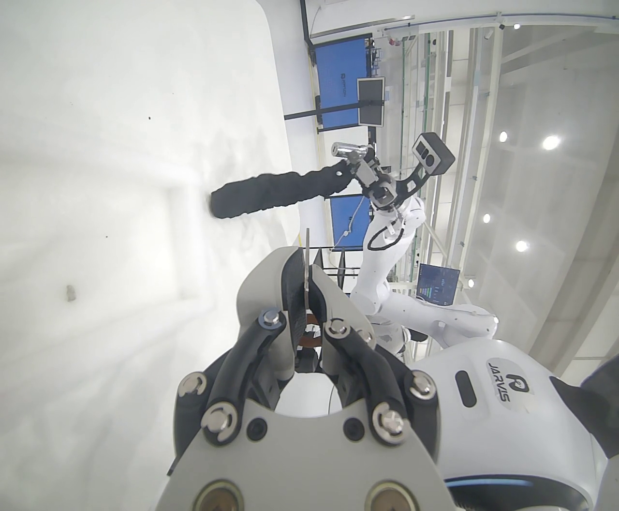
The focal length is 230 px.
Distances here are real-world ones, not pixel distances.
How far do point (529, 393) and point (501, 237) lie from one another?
5.21 metres

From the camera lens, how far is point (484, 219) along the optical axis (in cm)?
447.8

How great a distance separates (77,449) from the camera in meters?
0.16

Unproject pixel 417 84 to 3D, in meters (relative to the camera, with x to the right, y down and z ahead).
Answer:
(2.072, -3.229, 4.004)

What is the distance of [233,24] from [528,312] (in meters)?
5.64

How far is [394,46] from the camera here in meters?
3.57

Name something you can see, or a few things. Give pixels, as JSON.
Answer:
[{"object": "key", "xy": [307, 253]}]

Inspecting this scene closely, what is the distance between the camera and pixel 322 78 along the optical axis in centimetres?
351.6

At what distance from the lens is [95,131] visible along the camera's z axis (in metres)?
0.19

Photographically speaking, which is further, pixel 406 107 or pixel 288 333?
pixel 406 107

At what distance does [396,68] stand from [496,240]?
3.68 metres

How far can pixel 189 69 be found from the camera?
299 mm

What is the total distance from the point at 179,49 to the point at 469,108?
5.32 m

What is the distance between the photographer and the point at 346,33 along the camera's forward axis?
10.511ft

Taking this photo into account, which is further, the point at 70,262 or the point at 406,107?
the point at 406,107

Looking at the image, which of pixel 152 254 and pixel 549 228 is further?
pixel 549 228

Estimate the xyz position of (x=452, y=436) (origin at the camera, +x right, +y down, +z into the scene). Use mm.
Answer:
(234, 269, 340)

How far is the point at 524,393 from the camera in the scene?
0.34m
